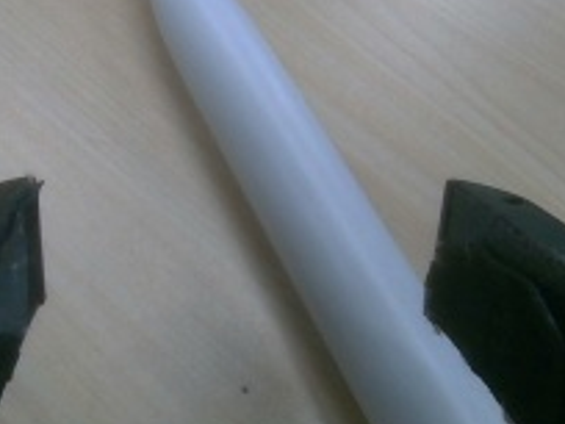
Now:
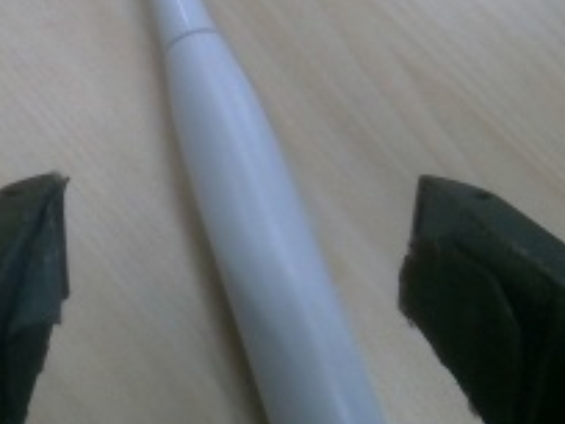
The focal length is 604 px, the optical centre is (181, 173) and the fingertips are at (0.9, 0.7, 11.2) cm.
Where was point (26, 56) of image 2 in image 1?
out of view
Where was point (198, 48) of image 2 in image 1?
out of view
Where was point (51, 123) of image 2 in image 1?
[43, 52]
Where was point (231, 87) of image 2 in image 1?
out of view
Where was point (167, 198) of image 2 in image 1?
[165, 107]
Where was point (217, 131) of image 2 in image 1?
[204, 28]
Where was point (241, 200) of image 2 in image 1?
[237, 85]
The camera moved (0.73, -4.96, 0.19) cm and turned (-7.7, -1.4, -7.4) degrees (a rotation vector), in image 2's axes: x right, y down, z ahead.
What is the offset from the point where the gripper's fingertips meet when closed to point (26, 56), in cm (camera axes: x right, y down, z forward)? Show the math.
Same point in image 1: out of view, so can't triangulate
Depth ≈ 17.6 cm
Right of the camera = (x − centre x) × depth / focal length = (26 − 181) × 17.6 / 604 = -4.5 cm
Down from the camera = (y − centre y) × depth / focal length = (56 − 173) × 17.6 / 604 = -3.4 cm
Offset = (right, down, depth) − fingertips = (-4.5, -3.4, 17.6) − (0.9, 0.7, 11.2) = (-5.4, -4.1, 6.4) cm
Between the fingers? no
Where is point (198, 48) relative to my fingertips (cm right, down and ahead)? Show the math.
Same point in image 1: out of view, so can't triangulate
Depth ≈ 16.7 cm
Right of the camera = (x − centre x) × depth / focal length = (198 − 181) × 16.7 / 604 = 0.5 cm
Down from the camera = (y − centre y) × depth / focal length = (48 − 173) × 16.7 / 604 = -3.5 cm
Offset = (right, down, depth) − fingertips = (0.5, -3.5, 16.7) − (0.9, 0.7, 11.2) = (-0.4, -4.2, 5.5) cm
Between the fingers? no
